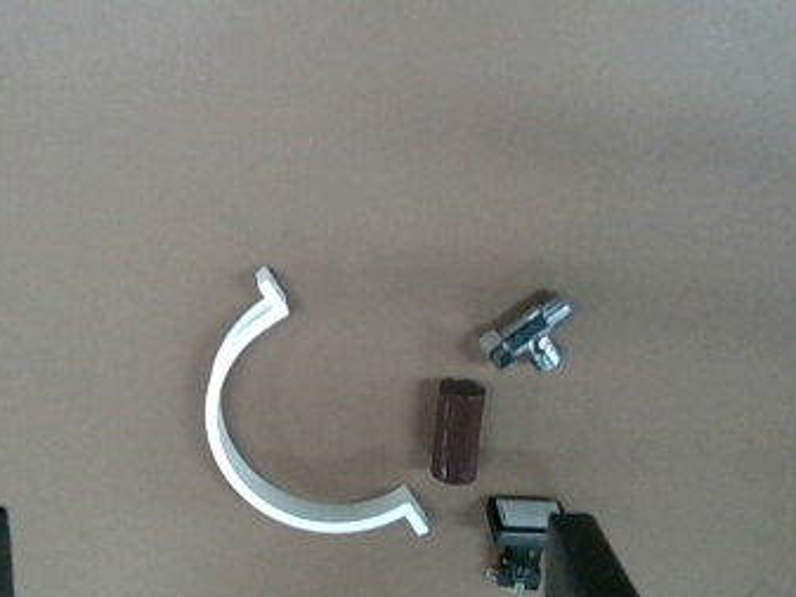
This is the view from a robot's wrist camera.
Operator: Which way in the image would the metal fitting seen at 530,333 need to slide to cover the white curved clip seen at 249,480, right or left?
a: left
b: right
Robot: a
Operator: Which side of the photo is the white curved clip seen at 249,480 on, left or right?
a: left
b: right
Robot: a
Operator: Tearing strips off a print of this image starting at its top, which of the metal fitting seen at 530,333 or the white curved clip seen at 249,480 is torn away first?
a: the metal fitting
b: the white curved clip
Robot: a
